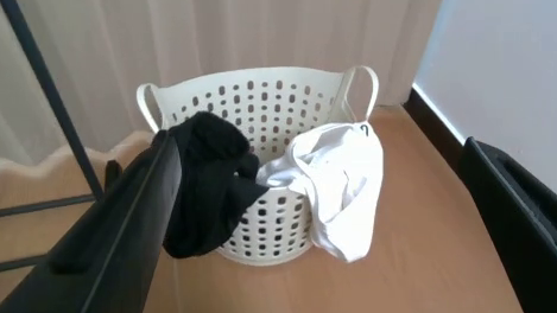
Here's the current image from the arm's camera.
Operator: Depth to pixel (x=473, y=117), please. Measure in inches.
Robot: I'd estimate 41.4 in.
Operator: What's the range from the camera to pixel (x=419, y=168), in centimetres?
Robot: Looks like 115.0 cm.
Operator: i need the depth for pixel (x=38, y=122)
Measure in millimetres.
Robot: Depth: 1047 mm.
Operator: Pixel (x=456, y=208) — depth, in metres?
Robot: Approximately 1.041 m.
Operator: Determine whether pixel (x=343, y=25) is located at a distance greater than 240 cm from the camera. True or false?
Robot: False
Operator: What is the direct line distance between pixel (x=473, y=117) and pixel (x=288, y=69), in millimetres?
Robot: My estimate is 542 mm.
